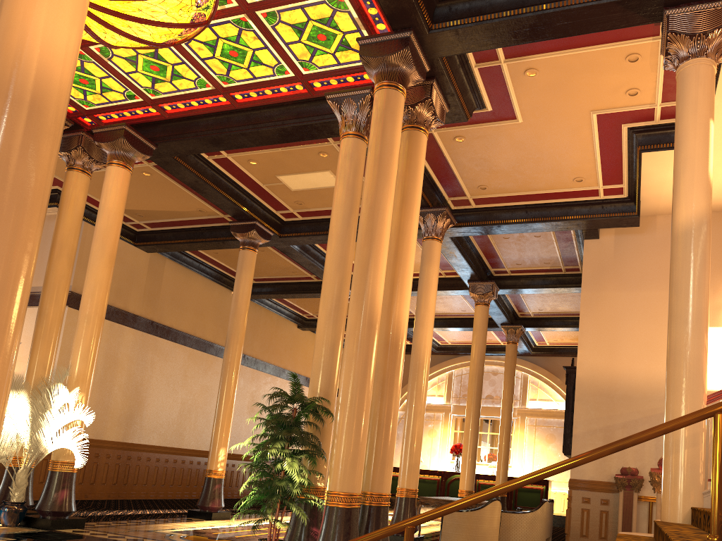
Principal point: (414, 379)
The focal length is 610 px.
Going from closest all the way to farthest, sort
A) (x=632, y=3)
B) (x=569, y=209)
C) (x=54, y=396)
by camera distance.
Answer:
(x=632, y=3) → (x=54, y=396) → (x=569, y=209)

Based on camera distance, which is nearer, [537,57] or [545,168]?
[537,57]

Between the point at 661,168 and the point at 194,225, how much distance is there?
9.59 m

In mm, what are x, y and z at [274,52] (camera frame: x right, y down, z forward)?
(-1734, -4078, 7635)

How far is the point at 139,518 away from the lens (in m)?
10.7

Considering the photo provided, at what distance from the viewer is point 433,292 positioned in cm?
1088

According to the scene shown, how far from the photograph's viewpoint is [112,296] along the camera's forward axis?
45.6 ft

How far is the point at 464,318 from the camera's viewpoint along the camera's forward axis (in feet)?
63.3

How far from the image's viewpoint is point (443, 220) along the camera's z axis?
10972 millimetres

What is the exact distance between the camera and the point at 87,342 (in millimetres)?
8792

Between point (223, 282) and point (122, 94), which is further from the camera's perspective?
point (223, 282)

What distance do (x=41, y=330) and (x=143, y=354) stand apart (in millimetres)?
5867

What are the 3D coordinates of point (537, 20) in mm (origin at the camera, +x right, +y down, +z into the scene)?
(1277, -3726, 6346)

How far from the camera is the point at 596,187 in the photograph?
406 inches

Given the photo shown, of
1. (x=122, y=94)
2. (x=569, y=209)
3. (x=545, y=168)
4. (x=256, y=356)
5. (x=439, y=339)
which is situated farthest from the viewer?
(x=439, y=339)

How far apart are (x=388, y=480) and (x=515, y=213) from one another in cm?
646

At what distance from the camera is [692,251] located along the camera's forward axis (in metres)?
5.68

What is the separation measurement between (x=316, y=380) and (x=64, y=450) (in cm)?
399

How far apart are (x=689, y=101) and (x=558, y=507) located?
17.5m

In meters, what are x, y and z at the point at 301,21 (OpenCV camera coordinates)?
(-1.30, -4.13, 7.06)

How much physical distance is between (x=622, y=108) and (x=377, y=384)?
16.3 ft

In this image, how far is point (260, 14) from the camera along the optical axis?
7012 mm

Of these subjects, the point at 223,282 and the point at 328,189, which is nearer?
the point at 328,189
